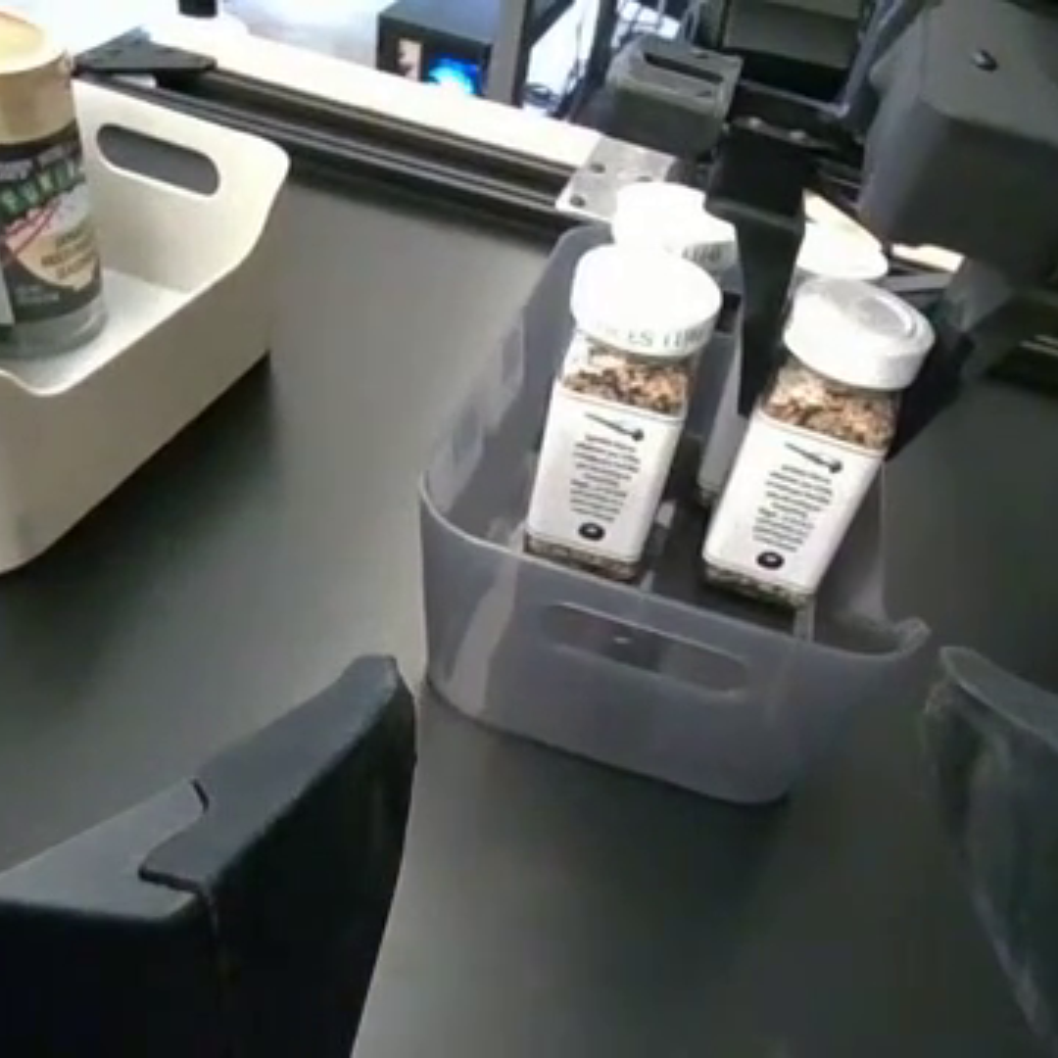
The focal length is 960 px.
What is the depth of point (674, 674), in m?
0.251
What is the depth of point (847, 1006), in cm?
25.5
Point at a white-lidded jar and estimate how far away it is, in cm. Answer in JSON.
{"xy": [645, 295], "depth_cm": 28.5}
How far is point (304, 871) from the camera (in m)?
0.072
